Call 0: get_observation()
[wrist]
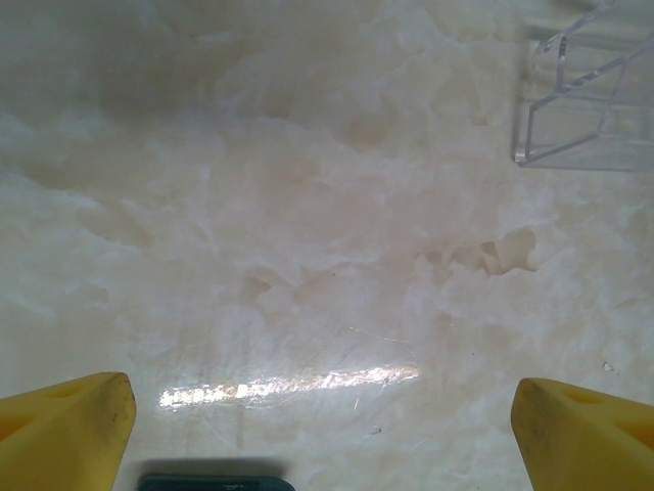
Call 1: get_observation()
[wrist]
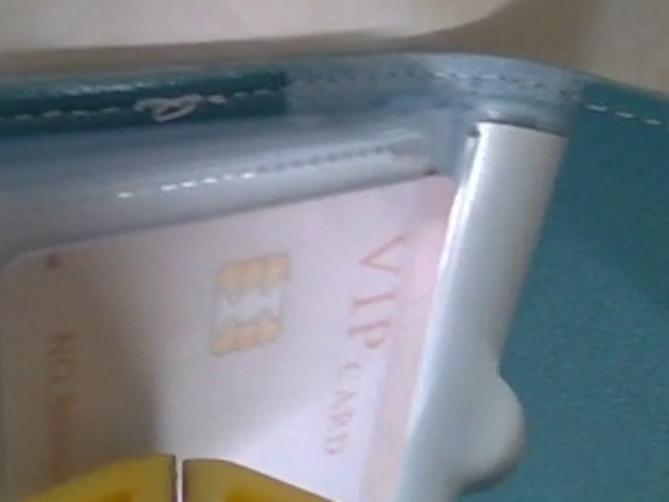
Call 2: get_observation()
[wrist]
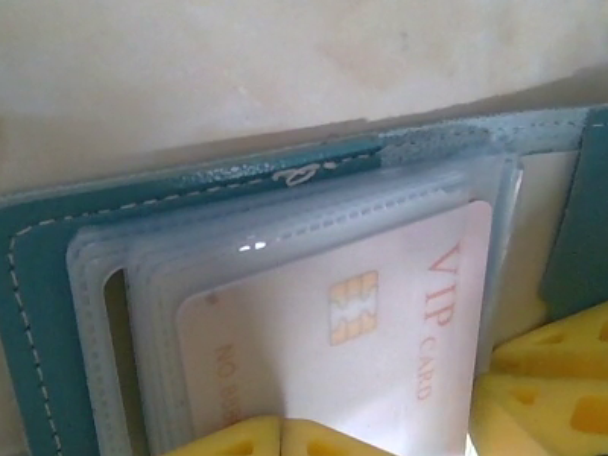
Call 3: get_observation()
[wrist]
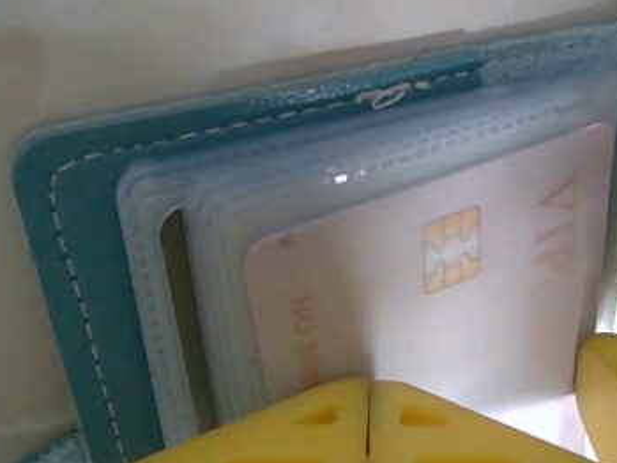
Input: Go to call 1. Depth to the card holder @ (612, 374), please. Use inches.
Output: Roughly 5.2in.
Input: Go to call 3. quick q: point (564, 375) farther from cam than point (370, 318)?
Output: Yep.
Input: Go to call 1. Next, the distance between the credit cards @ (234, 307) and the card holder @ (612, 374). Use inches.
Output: Roughly 2.5in.
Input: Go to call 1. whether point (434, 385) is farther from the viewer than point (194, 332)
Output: Yep.
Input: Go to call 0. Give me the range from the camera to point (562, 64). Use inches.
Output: Roughly 8.8in.
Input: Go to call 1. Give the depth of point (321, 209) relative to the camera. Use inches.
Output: Roughly 3.9in.
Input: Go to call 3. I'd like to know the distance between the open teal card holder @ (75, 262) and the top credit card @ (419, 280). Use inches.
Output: Roughly 1.6in.
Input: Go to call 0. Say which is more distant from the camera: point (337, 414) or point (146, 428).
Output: Point (337, 414).
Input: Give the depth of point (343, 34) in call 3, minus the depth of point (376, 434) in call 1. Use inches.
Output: -1.6in.
